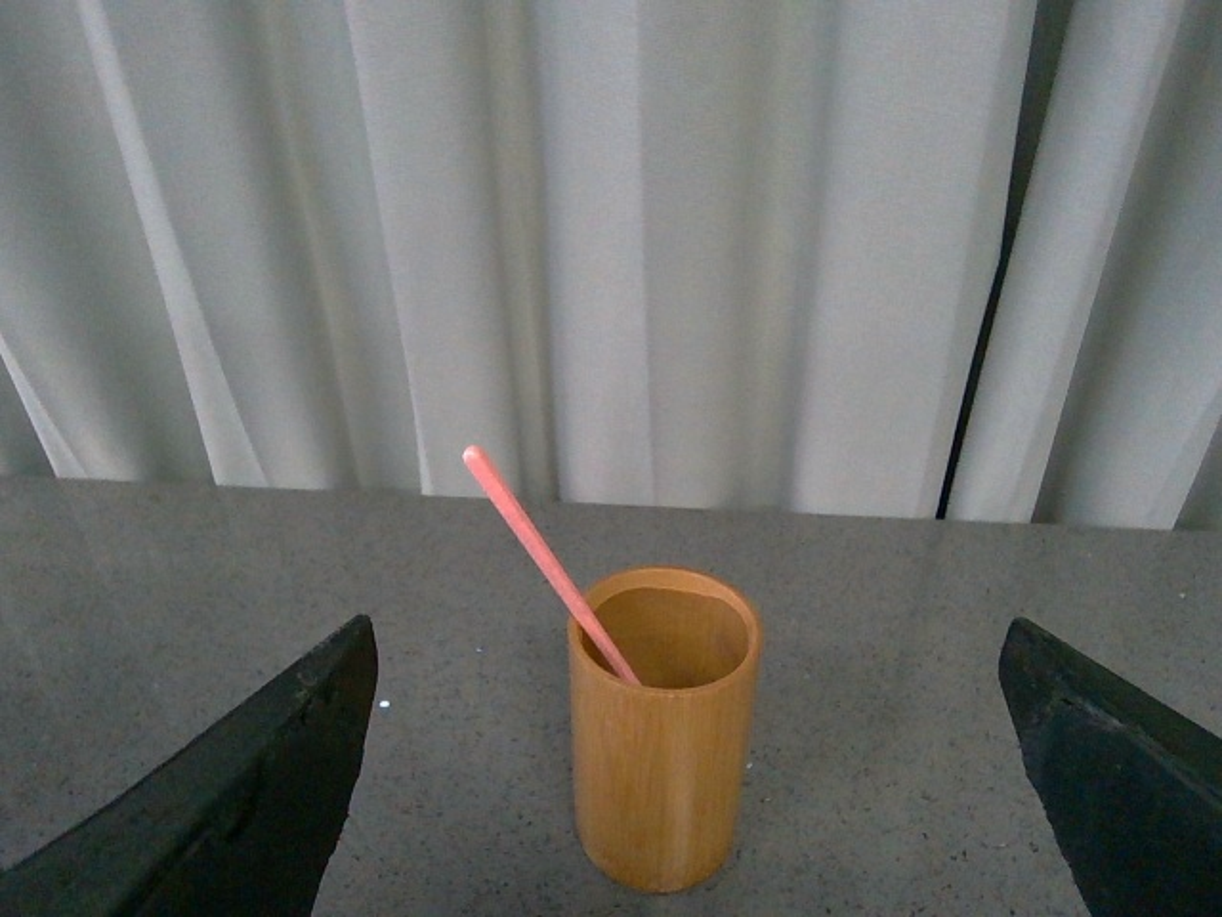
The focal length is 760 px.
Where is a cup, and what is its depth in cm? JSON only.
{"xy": [659, 746], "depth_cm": 30.3}
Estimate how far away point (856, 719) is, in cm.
44.2
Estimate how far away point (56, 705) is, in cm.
46.7
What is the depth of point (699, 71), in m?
0.472
